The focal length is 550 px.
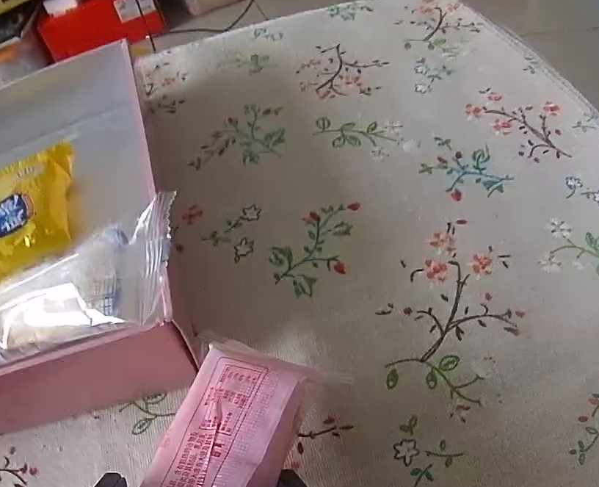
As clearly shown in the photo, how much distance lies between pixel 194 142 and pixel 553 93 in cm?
20.1

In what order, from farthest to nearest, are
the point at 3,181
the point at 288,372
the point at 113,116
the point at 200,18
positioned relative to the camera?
the point at 200,18, the point at 113,116, the point at 3,181, the point at 288,372

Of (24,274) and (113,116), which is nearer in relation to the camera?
(24,274)

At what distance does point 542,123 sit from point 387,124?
0.08 m

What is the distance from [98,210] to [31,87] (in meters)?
0.10

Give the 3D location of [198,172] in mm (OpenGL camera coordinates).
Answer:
(-49, 36, -271)

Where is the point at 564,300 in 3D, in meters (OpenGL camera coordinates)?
(0.107, -0.018, -0.202)

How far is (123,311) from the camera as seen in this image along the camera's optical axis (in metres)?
0.17

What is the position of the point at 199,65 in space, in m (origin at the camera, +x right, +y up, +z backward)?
(-0.058, 0.114, -0.330)

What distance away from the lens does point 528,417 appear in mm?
176

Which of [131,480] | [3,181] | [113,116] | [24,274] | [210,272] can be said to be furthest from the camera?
[113,116]

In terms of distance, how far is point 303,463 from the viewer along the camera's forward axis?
0.17 metres

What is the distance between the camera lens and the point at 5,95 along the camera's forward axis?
279 mm

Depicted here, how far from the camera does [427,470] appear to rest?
0.554 ft

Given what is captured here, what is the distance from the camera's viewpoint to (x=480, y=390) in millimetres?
184

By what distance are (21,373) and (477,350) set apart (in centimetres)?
16.2

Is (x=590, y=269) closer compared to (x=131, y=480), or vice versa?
(x=131, y=480)

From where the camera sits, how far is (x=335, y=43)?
0.33 meters

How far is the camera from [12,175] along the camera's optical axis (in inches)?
10.18

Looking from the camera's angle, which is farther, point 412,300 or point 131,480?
point 412,300

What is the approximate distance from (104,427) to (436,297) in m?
0.14

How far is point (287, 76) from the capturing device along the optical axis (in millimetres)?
311

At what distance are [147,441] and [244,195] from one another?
0.12m
